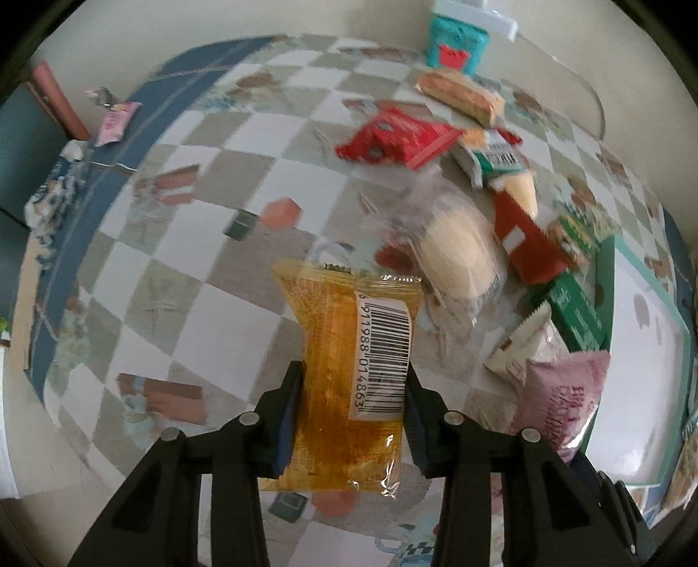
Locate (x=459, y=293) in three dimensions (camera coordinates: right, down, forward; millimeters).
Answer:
(67, -4, 152)

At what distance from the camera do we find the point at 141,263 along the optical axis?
17.8 centimetres

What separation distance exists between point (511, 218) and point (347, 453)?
0.15 m

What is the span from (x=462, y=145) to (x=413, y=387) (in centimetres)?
19.3

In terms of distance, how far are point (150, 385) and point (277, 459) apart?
158 mm

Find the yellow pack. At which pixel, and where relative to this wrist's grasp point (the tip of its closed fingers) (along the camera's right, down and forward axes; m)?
[354,371], offset (0.002, -0.010, -0.039)

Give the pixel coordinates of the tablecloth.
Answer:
(183, 244)

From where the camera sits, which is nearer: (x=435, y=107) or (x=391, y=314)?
(x=391, y=314)

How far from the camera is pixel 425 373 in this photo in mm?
161

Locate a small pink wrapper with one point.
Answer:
[114,122]

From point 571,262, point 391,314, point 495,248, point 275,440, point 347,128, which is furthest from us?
point 347,128

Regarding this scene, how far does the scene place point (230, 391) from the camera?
0.511ft

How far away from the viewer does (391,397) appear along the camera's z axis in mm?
93

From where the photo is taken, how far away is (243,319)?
16.8 centimetres

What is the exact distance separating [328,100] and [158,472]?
1.038 feet

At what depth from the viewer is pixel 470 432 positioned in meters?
0.07

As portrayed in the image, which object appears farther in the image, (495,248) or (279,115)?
(279,115)

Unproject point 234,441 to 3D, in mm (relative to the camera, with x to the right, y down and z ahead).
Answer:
(-32, 40, 63)

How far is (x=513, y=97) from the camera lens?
250mm

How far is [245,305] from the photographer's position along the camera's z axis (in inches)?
6.73
